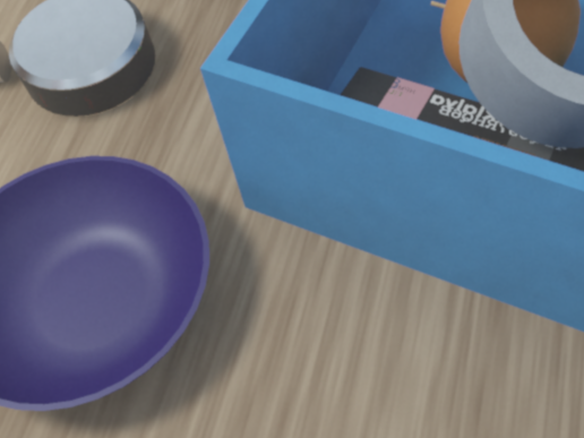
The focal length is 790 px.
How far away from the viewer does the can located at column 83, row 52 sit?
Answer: 49.1 centimetres.
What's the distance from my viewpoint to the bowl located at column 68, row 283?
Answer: 44.4 centimetres.
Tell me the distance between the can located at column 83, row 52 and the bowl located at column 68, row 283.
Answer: 14.4 centimetres.
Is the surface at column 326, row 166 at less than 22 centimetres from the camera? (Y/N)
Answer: N.
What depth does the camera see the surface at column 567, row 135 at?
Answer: 36.1 centimetres.
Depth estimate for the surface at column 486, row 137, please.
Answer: 39.9 centimetres.
